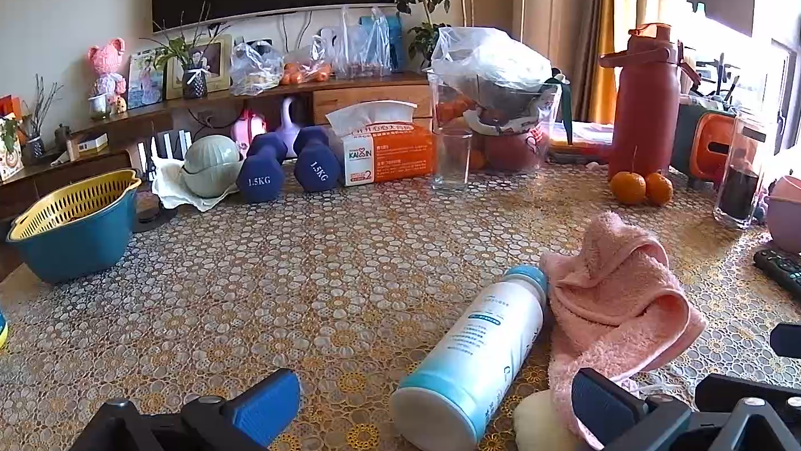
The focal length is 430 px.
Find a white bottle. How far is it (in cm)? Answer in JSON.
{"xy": [474, 354], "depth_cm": 22.3}
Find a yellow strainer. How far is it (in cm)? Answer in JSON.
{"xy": [72, 228], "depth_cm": 30.7}
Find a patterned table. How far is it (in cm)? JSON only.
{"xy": [272, 300], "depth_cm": 34.2}
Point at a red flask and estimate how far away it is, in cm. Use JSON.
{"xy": [647, 103], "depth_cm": 52.9}
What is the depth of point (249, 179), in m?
0.492
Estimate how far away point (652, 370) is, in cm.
25.7
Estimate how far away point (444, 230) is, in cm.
46.2
